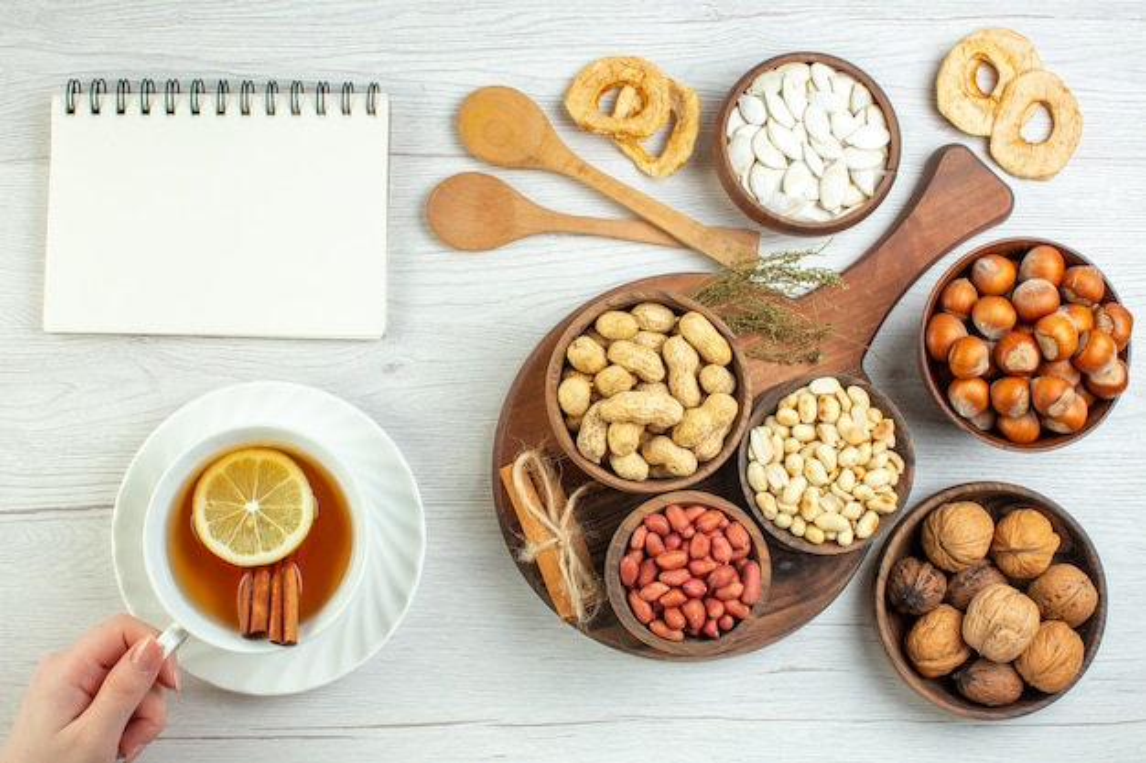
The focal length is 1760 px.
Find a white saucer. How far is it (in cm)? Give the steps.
Location: (383, 535)
Edge pixels: (193, 403), (368, 655)
Size in the image = sqrt((368 - 193)**2 + (655 - 403)**2) = 307 px
Real size ~ 15.0 cm
Distance from the camera = focal length * real size / size in the image = 1760 * 15.0 / 307 = 86.0 cm
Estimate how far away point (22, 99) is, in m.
0.915
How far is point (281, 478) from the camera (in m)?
0.826
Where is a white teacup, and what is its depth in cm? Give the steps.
Location: (174, 513)
Edge pixels: (147, 571), (361, 493)
Size in the image = sqrt((361 - 147)**2 + (571 - 493)**2) = 228 px
Real size ~ 10.5 cm
Distance from the camera = focal length * real size / size in the image = 1760 * 10.5 / 228 = 81.1 cm
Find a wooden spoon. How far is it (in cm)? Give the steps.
Location: (522, 216)
Edge pixels: (427, 205), (756, 242)
Size in the image = sqrt((756 - 427)**2 + (242 - 205)**2) = 331 px
Real size ~ 17.3 cm
Distance from the camera = focal length * real size / size in the image = 1760 * 17.3 / 331 = 92.0 cm
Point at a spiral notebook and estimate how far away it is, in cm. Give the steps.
Location: (216, 211)
Edge pixels: (48, 211), (385, 207)
Size in the image = sqrt((385 - 48)**2 + (211 - 207)**2) = 337 px
Real size ~ 17.3 cm
Distance from the camera = focal length * real size / size in the image = 1760 * 17.3 / 337 = 90.4 cm
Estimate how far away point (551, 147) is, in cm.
92.0
